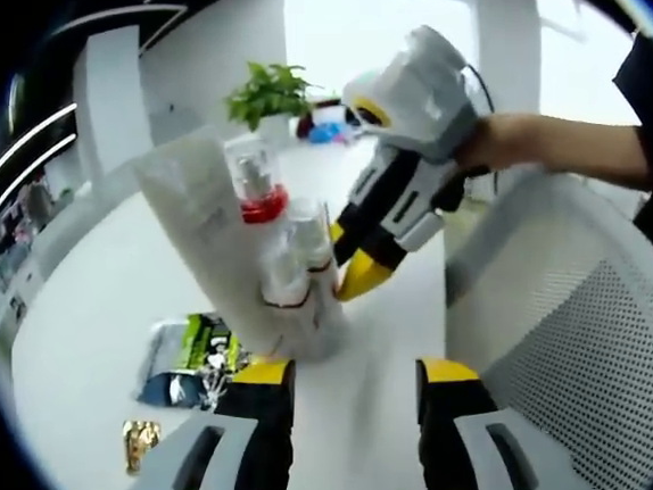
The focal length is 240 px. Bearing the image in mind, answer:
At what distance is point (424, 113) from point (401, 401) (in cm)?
19.8

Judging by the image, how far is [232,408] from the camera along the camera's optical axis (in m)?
0.06

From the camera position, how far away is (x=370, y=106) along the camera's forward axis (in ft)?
0.40

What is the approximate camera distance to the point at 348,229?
0.642 feet

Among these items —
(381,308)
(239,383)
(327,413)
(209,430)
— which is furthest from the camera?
(381,308)

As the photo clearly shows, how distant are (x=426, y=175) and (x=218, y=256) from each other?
133mm

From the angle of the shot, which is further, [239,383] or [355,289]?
[355,289]

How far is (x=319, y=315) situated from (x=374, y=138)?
2.661ft

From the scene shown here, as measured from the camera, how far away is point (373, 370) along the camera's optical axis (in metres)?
0.18

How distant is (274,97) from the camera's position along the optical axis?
71.8 centimetres

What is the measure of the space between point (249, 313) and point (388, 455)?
0.460ft

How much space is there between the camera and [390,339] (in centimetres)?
20.0

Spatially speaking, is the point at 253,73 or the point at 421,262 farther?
the point at 253,73

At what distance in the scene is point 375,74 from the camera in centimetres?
11.3

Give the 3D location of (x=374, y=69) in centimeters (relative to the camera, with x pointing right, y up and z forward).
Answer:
(2.6, 10.8, 11.7)

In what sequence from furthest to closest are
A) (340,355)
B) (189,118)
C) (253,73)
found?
(189,118) → (253,73) → (340,355)

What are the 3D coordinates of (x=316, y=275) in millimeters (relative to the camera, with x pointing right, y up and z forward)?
(-7, -21, 164)

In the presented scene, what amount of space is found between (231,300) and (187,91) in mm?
3115

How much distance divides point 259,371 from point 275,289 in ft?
0.18

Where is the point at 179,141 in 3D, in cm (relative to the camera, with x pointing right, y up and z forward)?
(-6.8, 4.8, 8.8)

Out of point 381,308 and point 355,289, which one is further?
point 381,308

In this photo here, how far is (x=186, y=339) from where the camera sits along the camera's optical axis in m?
0.22

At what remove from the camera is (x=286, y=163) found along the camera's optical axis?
66.7 cm
